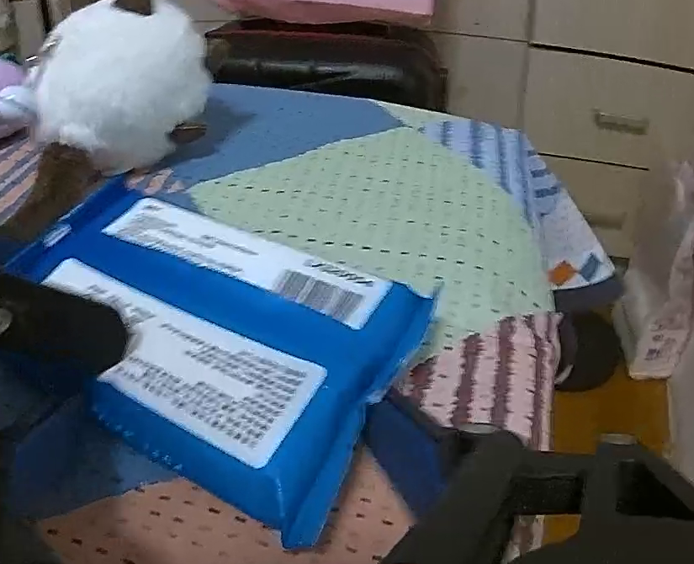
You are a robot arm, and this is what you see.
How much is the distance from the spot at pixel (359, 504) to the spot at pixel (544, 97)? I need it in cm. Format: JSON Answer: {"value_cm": 94.2}
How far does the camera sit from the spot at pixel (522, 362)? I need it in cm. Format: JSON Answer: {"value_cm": 18.3}
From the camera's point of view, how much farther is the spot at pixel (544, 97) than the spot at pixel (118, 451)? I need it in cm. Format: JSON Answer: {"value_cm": 80.6}
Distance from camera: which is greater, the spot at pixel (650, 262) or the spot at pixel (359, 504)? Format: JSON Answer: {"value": "spot at pixel (650, 262)"}
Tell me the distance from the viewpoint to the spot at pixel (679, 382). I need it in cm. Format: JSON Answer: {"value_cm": 98.3}
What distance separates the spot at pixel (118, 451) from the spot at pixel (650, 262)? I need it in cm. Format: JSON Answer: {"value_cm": 104.1}
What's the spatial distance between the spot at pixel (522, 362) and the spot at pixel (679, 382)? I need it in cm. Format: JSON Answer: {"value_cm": 97.6}
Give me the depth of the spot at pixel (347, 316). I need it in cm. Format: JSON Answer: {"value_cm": 15.0}
